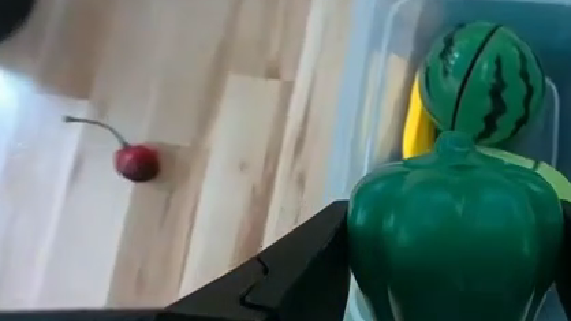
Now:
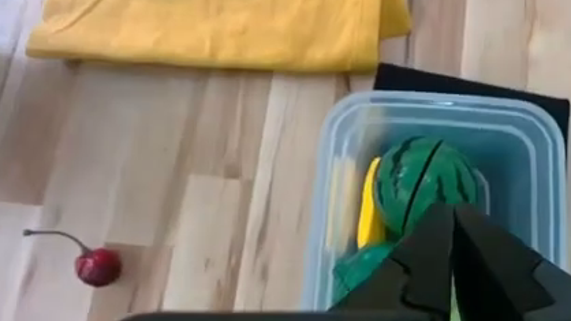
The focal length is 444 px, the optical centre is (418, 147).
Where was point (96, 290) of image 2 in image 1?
[135, 186]
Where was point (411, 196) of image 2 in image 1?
[462, 82]
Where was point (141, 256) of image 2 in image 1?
[179, 155]
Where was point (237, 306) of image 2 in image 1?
[271, 214]
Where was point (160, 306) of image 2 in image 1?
[195, 209]
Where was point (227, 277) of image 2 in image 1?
[262, 183]
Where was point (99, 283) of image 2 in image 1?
[137, 178]
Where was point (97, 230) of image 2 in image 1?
[138, 127]
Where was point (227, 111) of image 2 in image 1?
[269, 8]
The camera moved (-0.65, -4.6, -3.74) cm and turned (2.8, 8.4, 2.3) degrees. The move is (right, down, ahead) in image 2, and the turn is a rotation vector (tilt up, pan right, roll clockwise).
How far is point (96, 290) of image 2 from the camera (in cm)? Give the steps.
Same point in image 1: (135, 186)
Lens distortion: small
Corrected for the turn = (135, 186) rotated by (-2.8, -8.4, -2.3) degrees = (33, 228)
Disparity in x = 33 - 96 = -63 px
Pixels from centre = 33 - 418 = -385 px
Depth = (focal length * move right - pixels from centre * move ahead) / disparity = (444 * (-0.65) - (-385) * (-3.74)) / (-63) = (-288.6 - 1439.9) / (-63) = -1728.5 / (-63) = 27.4 cm
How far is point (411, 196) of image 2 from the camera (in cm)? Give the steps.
Same point in image 1: (462, 82)
Lens distortion: small
Corrected for the turn = (462, 82) rotated by (-2.8, -8.4, -2.3) degrees = (394, 104)
Disparity in y = 104 - 196 = -92 px
Pixels from centre = 104 - 147 = -43 px
Depth = (focal length * move down - pixels from centre * move ahead) / disparity = (444 * (-4.6) - (-43) * (-3.74)) / (-92) = (-2042.4 - 160.82) / (-92) = -2203.22 / (-92) = 23.9 cm
